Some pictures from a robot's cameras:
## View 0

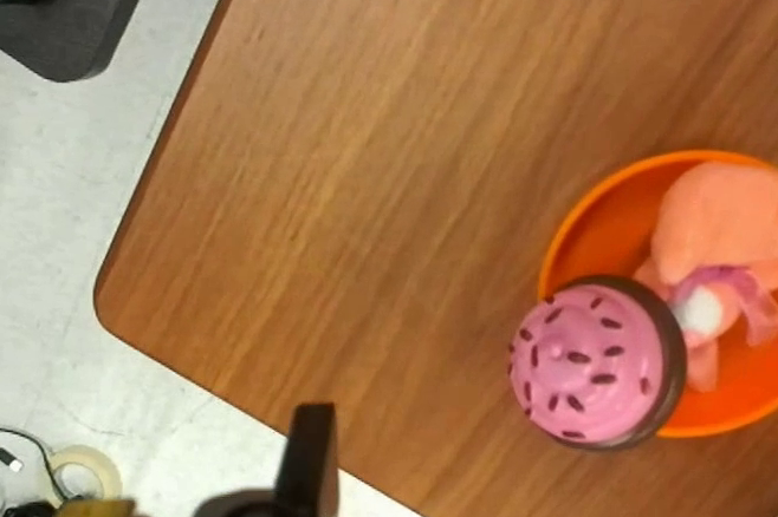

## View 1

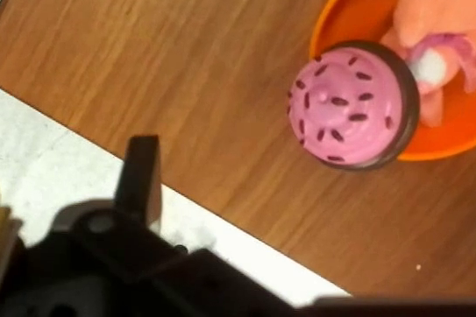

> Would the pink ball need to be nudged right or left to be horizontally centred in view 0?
left
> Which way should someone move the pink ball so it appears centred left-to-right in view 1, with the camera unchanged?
left
